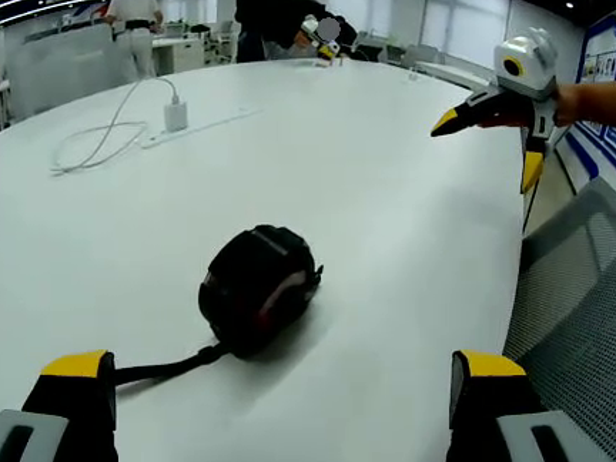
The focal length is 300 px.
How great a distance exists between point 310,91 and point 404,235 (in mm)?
674

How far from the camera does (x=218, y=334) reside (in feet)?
0.65

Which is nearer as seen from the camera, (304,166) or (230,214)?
(230,214)

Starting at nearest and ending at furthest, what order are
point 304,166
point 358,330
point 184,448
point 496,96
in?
point 184,448, point 358,330, point 496,96, point 304,166

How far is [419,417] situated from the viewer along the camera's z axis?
18.3 cm

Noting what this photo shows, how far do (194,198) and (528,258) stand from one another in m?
0.48

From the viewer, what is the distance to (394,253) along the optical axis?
32.5cm

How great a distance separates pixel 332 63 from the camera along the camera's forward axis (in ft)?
4.74

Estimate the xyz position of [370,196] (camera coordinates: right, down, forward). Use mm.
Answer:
(86, -48, 412)

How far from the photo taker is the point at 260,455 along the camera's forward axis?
154 mm

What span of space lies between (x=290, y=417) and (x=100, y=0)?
23.476ft

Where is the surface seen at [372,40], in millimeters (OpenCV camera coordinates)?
(1186, -3331, 4477)

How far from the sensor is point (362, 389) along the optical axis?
0.20 meters

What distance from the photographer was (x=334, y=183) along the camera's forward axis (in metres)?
0.43

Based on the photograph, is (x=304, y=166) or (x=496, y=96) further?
(x=304, y=166)

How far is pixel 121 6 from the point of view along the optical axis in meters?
1.59

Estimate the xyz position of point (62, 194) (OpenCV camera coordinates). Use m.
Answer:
(-0.361, -0.049, 0.334)

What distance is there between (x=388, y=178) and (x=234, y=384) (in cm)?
37.3

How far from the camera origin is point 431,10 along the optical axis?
402.4 centimetres

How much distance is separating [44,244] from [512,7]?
6125mm

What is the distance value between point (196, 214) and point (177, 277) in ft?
0.32

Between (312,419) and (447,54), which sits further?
(447,54)

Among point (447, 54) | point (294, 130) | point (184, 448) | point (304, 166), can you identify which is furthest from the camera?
point (447, 54)
